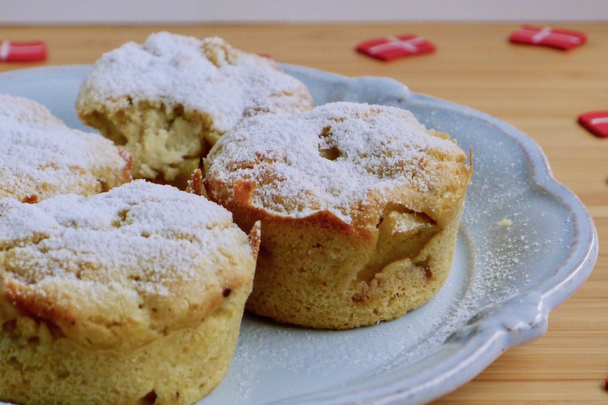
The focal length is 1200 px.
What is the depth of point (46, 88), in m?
0.425
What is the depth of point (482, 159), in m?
0.375
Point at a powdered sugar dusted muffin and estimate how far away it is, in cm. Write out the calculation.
Position in the image: (342, 210)
Opposite edges: (206, 167), (453, 244)
Size in the image = sqrt((453 - 206)**2 + (244 - 167)**2) = 259 px
Real size ~ 6.6 cm
Depth = focal length * real size / size in the image = 1200 * 6.6 / 259 = 30.6 cm
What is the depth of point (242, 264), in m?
0.278
